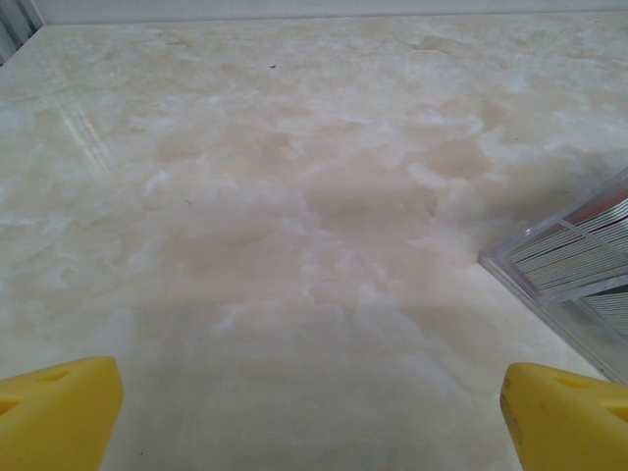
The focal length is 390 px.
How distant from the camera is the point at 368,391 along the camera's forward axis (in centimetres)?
14.9

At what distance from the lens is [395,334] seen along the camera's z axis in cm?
16.3

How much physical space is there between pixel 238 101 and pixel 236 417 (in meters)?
0.215

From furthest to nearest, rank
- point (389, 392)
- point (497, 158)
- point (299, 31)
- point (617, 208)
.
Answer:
point (299, 31), point (497, 158), point (389, 392), point (617, 208)

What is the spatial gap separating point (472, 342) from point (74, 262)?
0.632 ft

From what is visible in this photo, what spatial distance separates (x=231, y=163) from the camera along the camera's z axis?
237mm

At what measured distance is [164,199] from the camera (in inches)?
8.62

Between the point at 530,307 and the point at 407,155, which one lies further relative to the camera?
the point at 407,155

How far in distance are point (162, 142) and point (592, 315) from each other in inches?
9.84

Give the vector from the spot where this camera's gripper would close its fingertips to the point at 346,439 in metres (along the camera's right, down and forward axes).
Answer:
(0.013, 0.038, 0.045)

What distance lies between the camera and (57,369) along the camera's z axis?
0.275 feet

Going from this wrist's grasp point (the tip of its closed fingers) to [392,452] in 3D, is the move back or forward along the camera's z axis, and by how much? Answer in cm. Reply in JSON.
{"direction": "forward", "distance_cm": 4.2}

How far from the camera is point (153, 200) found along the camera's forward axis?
21.9 cm

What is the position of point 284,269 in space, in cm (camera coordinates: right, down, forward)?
(-1.1, 1.5, 18.6)

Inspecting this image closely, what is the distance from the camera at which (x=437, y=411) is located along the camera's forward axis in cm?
14.4

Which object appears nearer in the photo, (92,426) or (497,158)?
(92,426)

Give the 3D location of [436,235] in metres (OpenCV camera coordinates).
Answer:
(0.065, -0.001, 0.195)

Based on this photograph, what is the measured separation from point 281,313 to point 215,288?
1.34 inches

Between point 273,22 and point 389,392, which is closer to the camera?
point 389,392

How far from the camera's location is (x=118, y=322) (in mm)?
172

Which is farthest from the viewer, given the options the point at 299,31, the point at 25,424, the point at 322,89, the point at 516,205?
the point at 299,31

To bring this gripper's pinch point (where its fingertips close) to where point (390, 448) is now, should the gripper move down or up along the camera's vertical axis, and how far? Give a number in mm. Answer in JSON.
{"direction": "down", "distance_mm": 41}

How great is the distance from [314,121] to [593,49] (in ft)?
0.782

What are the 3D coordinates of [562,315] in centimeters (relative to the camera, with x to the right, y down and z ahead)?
(11.0, 3.3, 16.4)

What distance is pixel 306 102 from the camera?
27.5 centimetres

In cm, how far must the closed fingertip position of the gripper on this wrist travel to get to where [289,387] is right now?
6.3

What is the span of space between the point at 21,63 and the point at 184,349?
327mm
